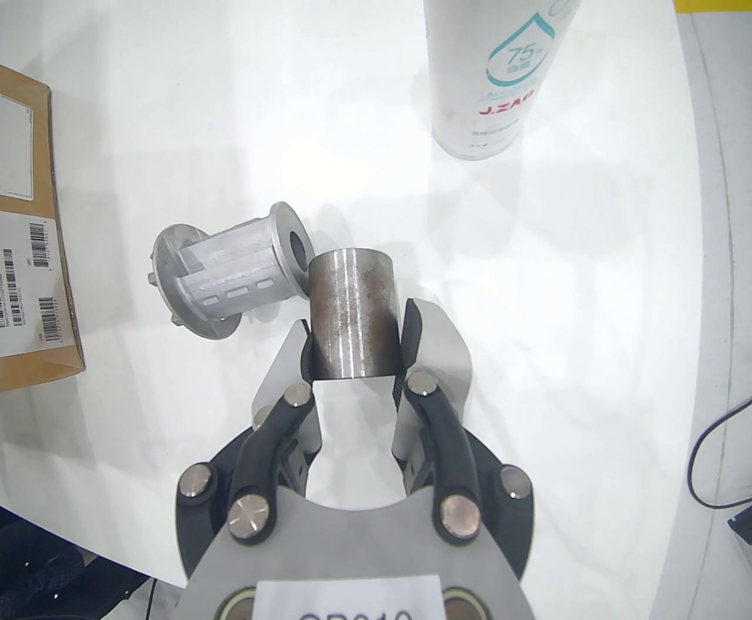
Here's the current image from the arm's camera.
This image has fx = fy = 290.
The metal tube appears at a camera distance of 10.7 cm.
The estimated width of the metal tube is 3.4 cm.
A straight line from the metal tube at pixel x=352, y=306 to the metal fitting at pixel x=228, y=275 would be 5.9 cm long.
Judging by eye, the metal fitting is 12.4 cm from the camera.
